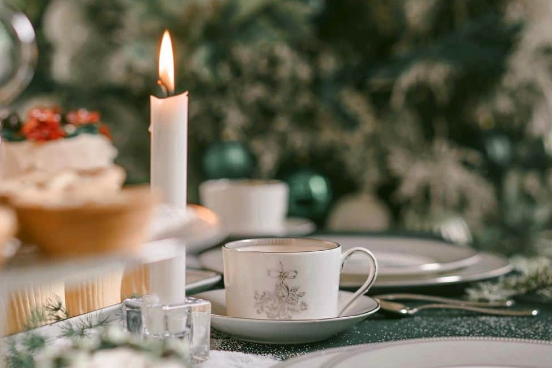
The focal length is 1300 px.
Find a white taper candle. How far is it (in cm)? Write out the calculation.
Pixel: (170, 168)
Edge pixels: (165, 31), (170, 303)
Size in the image = √((170 - 165)² + (303 - 31)²) = 272 px
True size ≈ 18.4 cm
Distance from the camera = focal length · true size / size in the image = 1300 · 18.4 / 272 = 87.9 cm
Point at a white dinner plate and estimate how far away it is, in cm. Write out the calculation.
Pixel: (410, 282)
Edge pixels: (198, 262), (506, 273)
Size in the image = √((506 - 198)² + (273 - 262)²) = 308 px
True size ≈ 28.1 cm
Distance from the camera = focal length · true size / size in the image = 1300 · 28.1 / 308 = 118.6 cm
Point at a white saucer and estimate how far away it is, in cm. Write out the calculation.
Pixel: (288, 325)
Edge pixels: (212, 323), (379, 306)
Size in the image = √((379 - 212)² + (323 - 306)²) = 168 px
True size ≈ 12.3 cm
Distance from the camera = focal length · true size / size in the image = 1300 · 12.3 / 168 = 95.2 cm
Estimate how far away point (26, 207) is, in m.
0.69
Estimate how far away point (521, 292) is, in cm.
117.0
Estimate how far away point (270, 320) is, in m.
0.95
